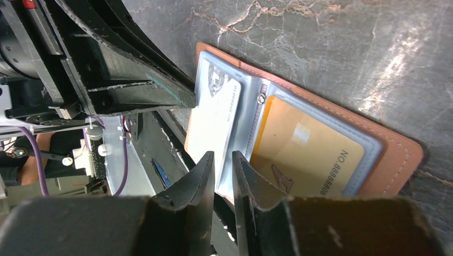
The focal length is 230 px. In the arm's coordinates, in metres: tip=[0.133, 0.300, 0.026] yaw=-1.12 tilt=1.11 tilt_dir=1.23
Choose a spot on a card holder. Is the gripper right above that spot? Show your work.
Card holder: pixel (400, 157)
Spot straight below the gripper: (245, 150)
Offset right in the picture: about 0.089 m
Offset up in the picture: about 0.019 m (as if seen from straight overhead; perspective puts the point's pixel below the landing spot)
Picture right, in the arm's axes = (cos(yaw), sin(yaw)) = (cos(-1.12), sin(-1.12)) = (0.436, -0.900)
Picture up, in the arm's axes = (-sin(yaw), cos(yaw)) = (0.900, 0.436)
Move = offset right * picture right + offset up * picture up = 0.089 * (0.436, -0.900) + 0.019 * (0.900, 0.436) = (0.056, -0.072) m
Target = tip + move = (0.133, 0.300) + (0.056, -0.072) = (0.189, 0.228) m
Length of the move = sqrt(0.056^2 + (-0.072)^2) = 0.091 m
Lined up (within 0.02 m)? 0.091 >= 0.02, so no
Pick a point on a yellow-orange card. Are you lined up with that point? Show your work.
Yellow-orange card: pixel (305, 157)
Spot straight below the gripper: (245, 150)
Offset right in the picture: about 0.053 m
Offset up in the picture: about 0.011 m (as if seen from straight overhead; perspective puts the point's pixel below the landing spot)
Picture right, in the arm's axes = (cos(yaw), sin(yaw)) = (cos(-1.12), sin(-1.12)) = (0.436, -0.900)
Picture up, in the arm's axes = (-sin(yaw), cos(yaw)) = (0.900, 0.436)
Move = offset right * picture right + offset up * picture up = 0.053 * (0.436, -0.900) + 0.011 * (0.900, 0.436) = (0.033, -0.043) m
Target = tip + move = (0.133, 0.300) + (0.033, -0.043) = (0.166, 0.257) m
Length of the move = sqrt(0.033^2 + (-0.043)^2) = 0.054 m
Lined up (within 0.02 m)? 0.054 >= 0.02, so no
